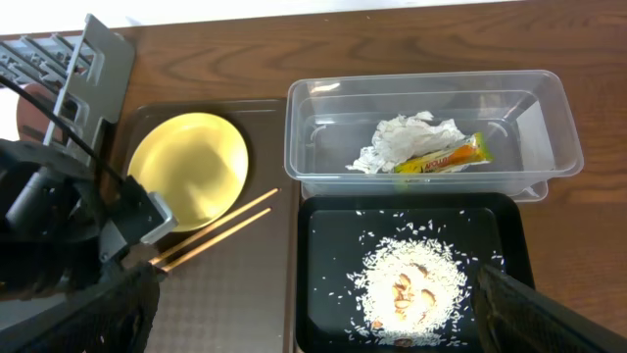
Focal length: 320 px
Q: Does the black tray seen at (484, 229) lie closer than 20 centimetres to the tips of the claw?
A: No
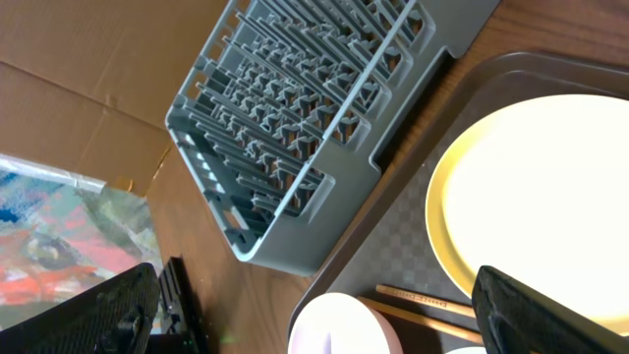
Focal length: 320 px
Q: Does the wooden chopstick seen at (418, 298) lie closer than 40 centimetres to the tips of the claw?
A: Yes
